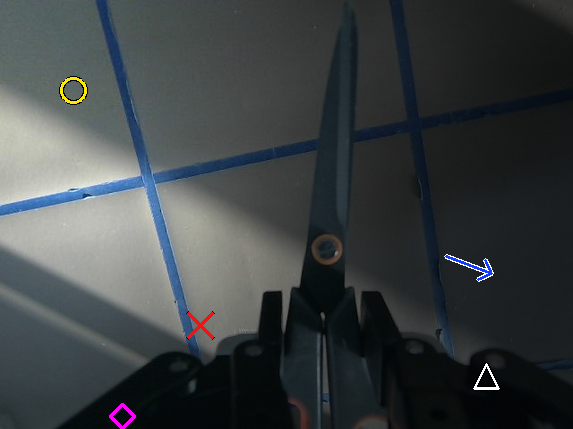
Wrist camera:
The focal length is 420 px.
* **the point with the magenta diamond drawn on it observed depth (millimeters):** 87
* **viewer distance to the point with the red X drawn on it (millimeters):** 394
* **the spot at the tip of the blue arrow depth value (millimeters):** 366
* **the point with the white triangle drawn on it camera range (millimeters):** 100
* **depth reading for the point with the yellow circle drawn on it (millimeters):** 360
